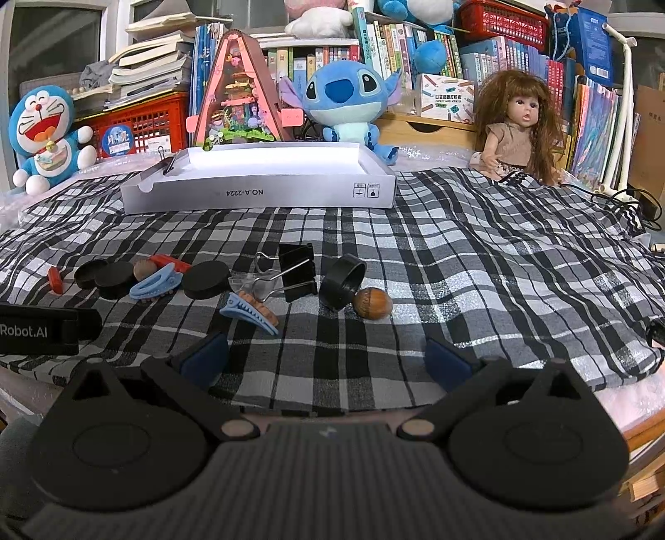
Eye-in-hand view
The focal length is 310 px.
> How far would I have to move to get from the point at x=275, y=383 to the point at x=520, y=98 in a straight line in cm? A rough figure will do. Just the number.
59
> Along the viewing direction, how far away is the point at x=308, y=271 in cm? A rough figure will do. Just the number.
18
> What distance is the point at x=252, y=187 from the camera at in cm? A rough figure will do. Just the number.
29
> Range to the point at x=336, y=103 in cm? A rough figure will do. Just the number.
46
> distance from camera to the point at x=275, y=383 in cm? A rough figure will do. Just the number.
13
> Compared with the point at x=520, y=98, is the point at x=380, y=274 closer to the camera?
Yes.
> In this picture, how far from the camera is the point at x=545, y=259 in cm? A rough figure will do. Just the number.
23
